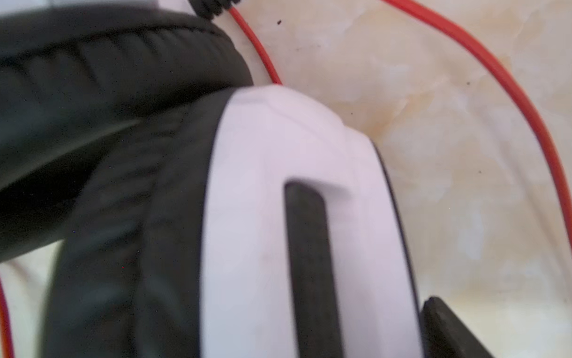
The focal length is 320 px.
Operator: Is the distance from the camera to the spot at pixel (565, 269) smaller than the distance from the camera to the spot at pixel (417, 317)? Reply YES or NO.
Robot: NO
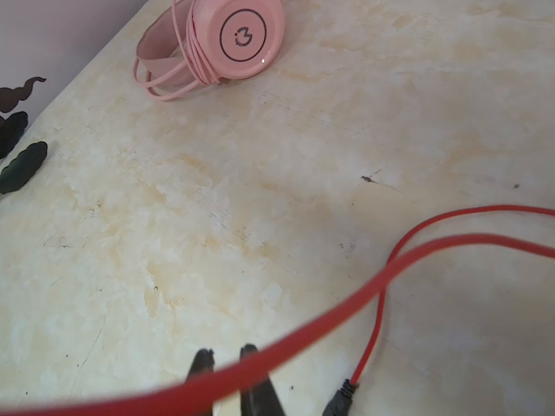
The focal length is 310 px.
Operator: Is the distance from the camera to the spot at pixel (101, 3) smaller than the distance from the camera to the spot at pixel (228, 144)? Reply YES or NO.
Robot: NO
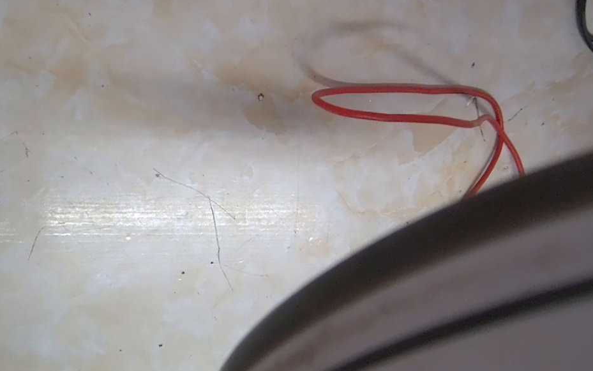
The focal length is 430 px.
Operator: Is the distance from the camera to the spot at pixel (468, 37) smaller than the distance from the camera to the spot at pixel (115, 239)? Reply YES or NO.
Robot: NO
